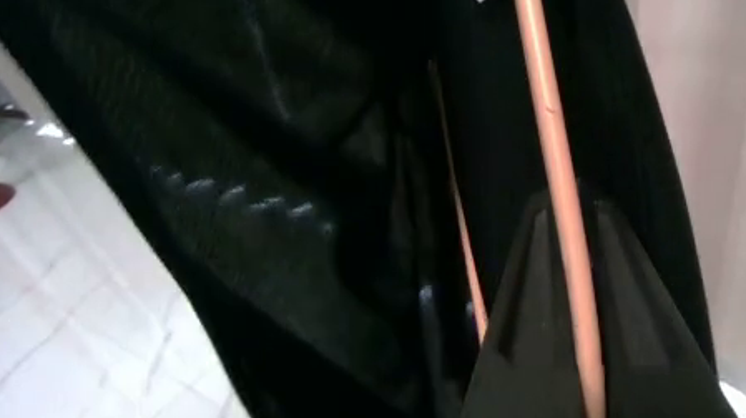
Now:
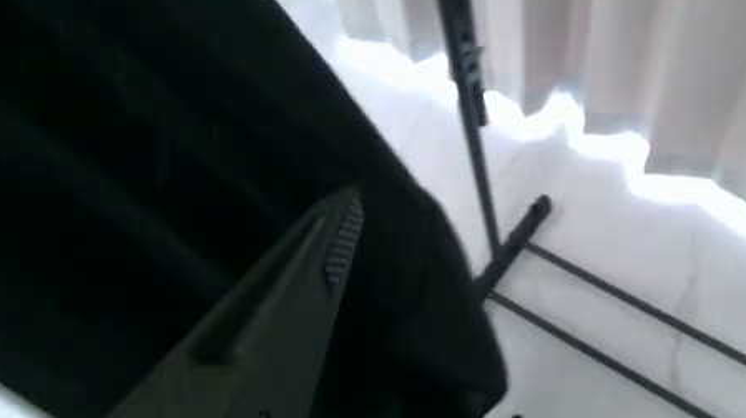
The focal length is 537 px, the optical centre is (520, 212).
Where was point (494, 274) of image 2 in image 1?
out of view
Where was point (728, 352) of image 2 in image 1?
out of view
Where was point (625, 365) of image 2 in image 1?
out of view
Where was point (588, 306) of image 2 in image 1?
out of view
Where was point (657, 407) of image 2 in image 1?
out of view
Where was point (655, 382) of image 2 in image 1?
out of view
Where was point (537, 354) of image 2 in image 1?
out of view
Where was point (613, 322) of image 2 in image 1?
out of view
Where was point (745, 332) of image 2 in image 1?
out of view
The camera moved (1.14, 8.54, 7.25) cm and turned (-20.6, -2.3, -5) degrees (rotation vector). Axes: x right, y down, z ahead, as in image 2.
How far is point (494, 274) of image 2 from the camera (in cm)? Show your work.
In image 1: out of view, so can't triangulate
Depth ≈ 115.7 cm
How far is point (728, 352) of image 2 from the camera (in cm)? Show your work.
In image 1: out of view, so can't triangulate
Depth ≈ 108.0 cm
